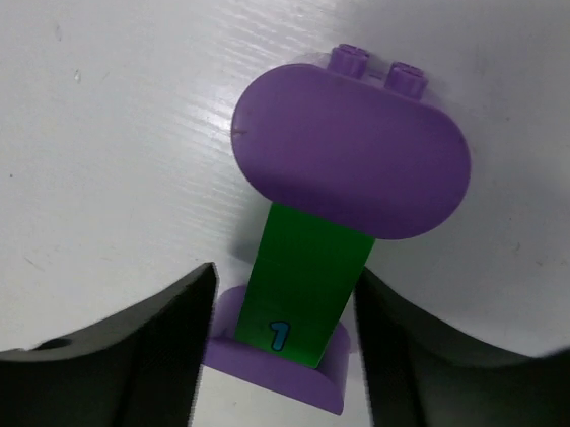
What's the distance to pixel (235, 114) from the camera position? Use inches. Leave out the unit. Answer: 3.9
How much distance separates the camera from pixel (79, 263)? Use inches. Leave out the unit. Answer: 7.3
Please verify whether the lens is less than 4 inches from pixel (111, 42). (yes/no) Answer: no
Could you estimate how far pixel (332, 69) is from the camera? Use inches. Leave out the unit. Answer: 3.9
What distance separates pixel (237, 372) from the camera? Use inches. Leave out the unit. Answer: 5.6
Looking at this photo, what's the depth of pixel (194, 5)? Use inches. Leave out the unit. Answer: 4.9
